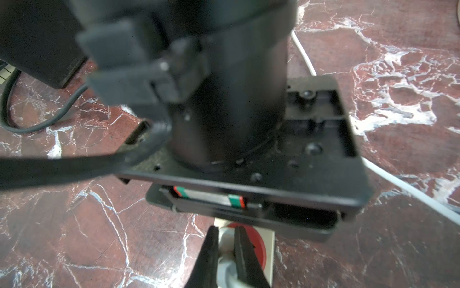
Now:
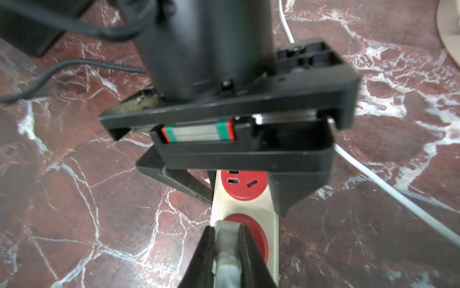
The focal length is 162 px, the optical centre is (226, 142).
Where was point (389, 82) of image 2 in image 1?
[414, 87]
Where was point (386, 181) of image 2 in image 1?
[423, 193]
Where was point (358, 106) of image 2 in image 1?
[381, 116]
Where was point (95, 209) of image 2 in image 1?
[124, 235]
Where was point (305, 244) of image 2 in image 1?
[341, 266]
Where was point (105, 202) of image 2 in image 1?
[133, 228]
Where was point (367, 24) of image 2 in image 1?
[382, 29]
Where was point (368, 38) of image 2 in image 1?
[385, 43]
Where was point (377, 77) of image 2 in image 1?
[400, 83]
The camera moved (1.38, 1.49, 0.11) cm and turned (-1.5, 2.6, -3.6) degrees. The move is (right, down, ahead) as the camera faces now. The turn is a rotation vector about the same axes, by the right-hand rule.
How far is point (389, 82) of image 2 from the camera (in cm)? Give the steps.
Match in image 1: (414, 87)
Lens distortion: small
With the camera's turn undone = (414, 87) rotated by (1.5, -2.6, 3.6) degrees = (402, 96)
Shift in y = 96 - 82 = 14 px
Pixels from centre = 96 - 142 = -46 px
Depth = (focal length · move down - pixels from centre · move ahead) / shift = (162 · 1.49 - (-46) · 0.11) / 14 = (241.38 - (-5.06)) / 14 = 246.44 / 14 = 17.6 cm
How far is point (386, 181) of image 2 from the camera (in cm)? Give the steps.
Match in image 1: (423, 193)
Lens distortion: small
With the camera's turn undone = (423, 193) rotated by (1.5, -2.6, 3.6) degrees = (401, 197)
Shift in y = 197 - 181 = 16 px
Pixels from centre = 197 - 142 = 55 px
Depth = (focal length · move down - pixels from centre · move ahead) / shift = (162 · 1.49 - 55 · 0.11) / 16 = (241.38 - 6.05) / 16 = 235.33 / 16 = 14.7 cm
